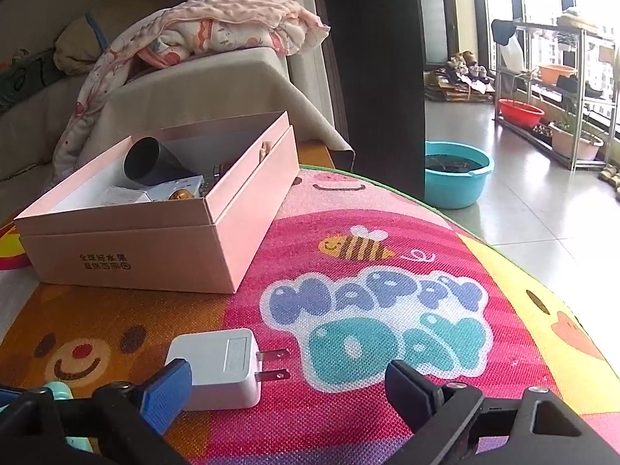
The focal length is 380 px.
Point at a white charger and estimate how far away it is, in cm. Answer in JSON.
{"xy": [220, 369], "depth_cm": 16.1}
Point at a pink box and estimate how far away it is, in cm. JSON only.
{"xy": [160, 233], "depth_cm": 21.9}
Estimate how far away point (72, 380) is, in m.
0.195
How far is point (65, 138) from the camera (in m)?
0.524
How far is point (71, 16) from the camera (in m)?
0.954
